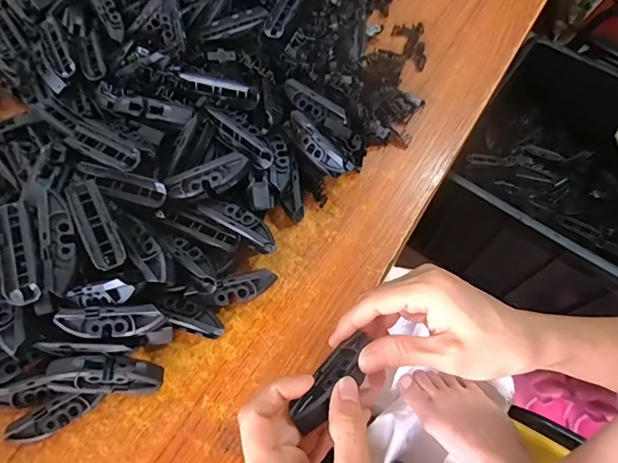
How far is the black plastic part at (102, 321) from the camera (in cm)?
29.5
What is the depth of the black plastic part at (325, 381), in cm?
26.0
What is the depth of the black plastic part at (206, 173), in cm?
34.0
